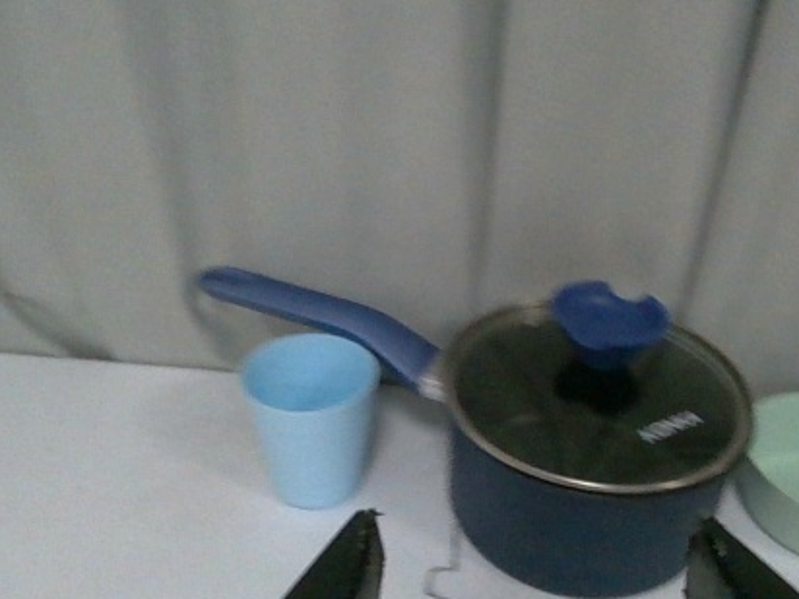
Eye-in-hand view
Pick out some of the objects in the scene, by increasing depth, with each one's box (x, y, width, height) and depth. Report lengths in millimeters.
- dark blue cooking pot: [200, 268, 552, 329], 407 mm
- light blue cup: [240, 333, 140, 177], 485 mm

